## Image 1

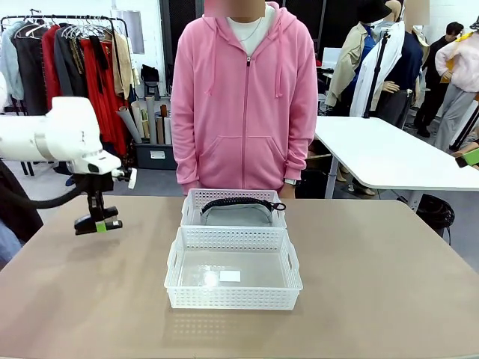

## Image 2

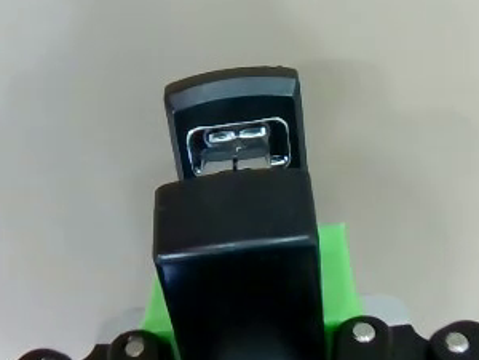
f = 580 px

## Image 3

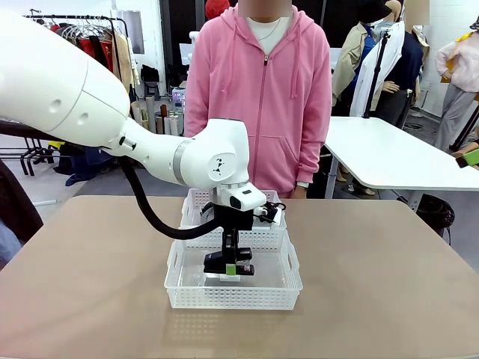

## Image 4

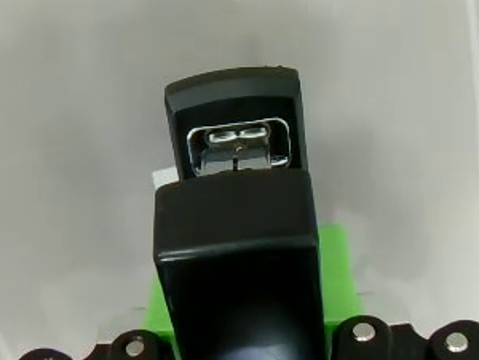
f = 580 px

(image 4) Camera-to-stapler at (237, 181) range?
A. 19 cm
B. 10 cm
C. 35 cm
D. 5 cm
B.
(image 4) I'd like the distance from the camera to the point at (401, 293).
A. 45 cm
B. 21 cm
B.
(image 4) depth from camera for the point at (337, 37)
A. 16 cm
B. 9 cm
A.
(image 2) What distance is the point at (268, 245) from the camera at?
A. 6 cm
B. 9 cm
B.
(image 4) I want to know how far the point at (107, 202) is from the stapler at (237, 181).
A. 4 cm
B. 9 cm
B.
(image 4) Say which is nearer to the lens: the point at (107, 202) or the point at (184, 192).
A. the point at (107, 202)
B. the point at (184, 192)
B.
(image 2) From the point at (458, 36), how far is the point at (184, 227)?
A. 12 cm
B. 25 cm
A.
